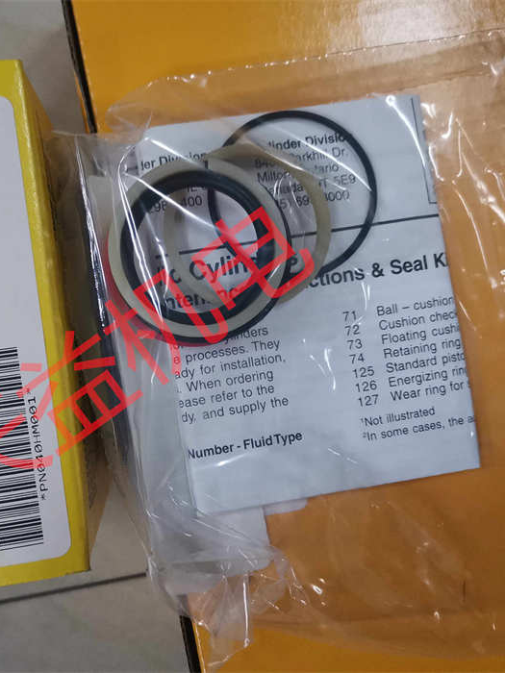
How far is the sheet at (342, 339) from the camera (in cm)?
16.6
